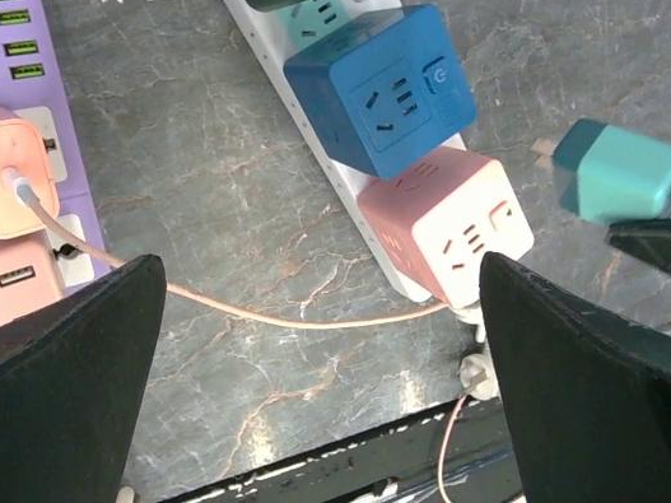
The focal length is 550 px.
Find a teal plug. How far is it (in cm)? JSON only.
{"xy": [620, 171], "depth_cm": 20.9}
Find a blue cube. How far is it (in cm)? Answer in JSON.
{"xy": [376, 79], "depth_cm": 23.3}
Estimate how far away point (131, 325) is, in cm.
12.3
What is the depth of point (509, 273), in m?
0.126
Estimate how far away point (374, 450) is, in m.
0.400
